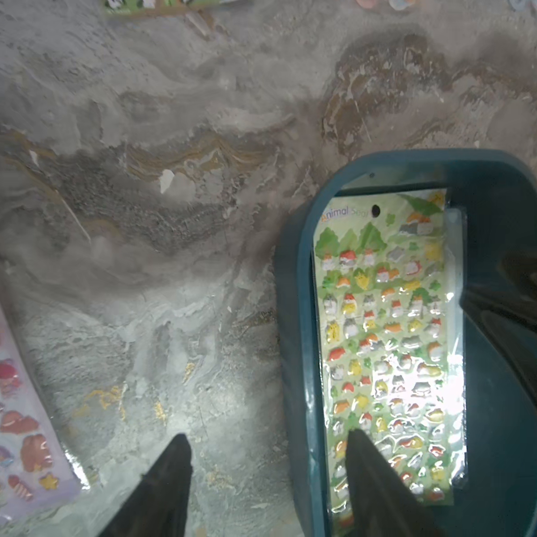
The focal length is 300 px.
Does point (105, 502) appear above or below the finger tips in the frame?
Below
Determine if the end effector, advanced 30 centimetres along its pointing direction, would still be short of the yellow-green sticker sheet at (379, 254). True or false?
False
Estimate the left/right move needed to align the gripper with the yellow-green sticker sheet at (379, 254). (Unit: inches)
Right by 2.8 inches
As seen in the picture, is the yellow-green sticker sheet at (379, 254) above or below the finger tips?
Above
